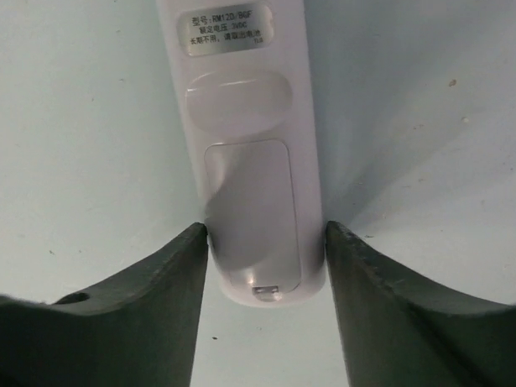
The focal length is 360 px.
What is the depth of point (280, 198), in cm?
12.1
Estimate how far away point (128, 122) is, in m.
0.136
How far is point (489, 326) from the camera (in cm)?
4.4
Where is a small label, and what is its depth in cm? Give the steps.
Location: (224, 29)
Edges: (179, 36), (273, 23)
Size in the image = sqrt((273 - 179)**2 + (36 - 23)**2) = 95 px
True size ~ 2.7 cm
Distance = focal length * true size / size in the image = 360 * 2.7 / 95 = 10.2 cm
